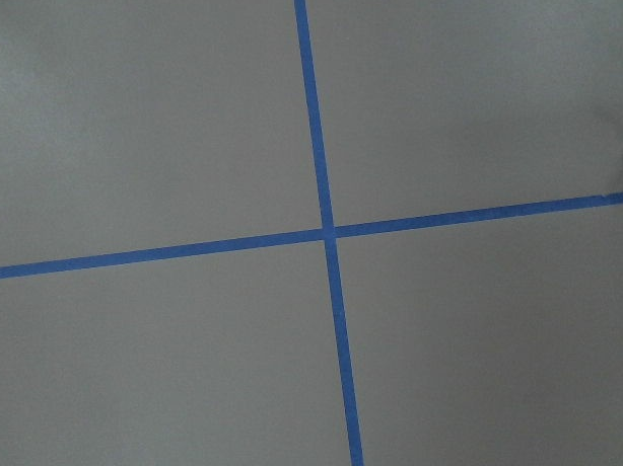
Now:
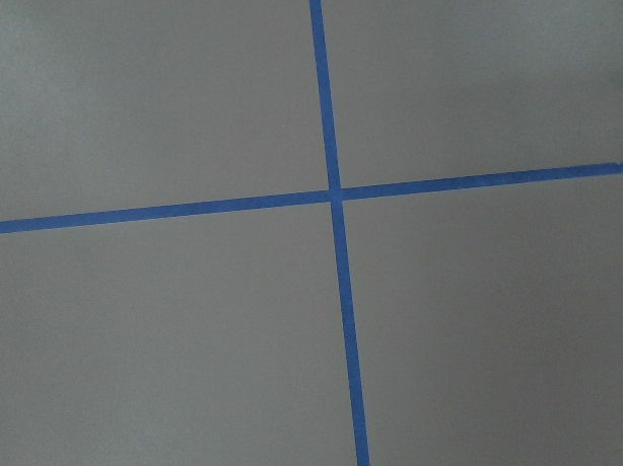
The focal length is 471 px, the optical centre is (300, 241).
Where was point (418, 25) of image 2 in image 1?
[405, 66]
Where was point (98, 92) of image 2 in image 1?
[96, 138]
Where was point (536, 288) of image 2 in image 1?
[526, 320]
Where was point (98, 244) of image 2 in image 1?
[99, 286]
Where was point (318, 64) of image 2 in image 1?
[308, 106]
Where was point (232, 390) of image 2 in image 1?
[233, 427]
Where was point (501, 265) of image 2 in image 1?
[492, 298]
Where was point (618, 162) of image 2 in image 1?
[603, 195]
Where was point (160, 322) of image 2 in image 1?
[161, 362]
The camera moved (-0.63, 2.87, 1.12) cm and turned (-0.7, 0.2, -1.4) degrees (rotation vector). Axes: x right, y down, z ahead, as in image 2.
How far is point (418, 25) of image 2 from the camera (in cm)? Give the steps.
In image 1: (405, 66)
Lens distortion: small
With the camera's turn undone = (405, 66) rotated by (0.7, -0.2, 1.4) degrees = (408, 62)
Disparity in y = 62 - 25 = 37 px
Pixels from centre = 62 - 241 = -179 px
Depth = (focal length × move down - pixels from centre × move ahead) / disparity = (471 × 2.87 - (-179) × 1.12) / 37 = (1351.77 - (-200.48)) / 37 = 1552.25 / 37 = 42.0 cm
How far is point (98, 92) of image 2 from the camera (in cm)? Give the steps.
In image 1: (96, 138)
Lens distortion: small
With the camera's turn undone = (96, 138) rotated by (0.7, -0.2, 1.4) degrees = (96, 127)
Disparity in y = 127 - 92 = 35 px
Pixels from centre = 127 - 241 = -114 px
Depth = (focal length × move down - pixels from centre × move ahead) / disparity = (471 × 2.87 - (-114) × 1.12) / 35 = (1351.77 - (-127.68)) / 35 = 1479.45 / 35 = 42.3 cm
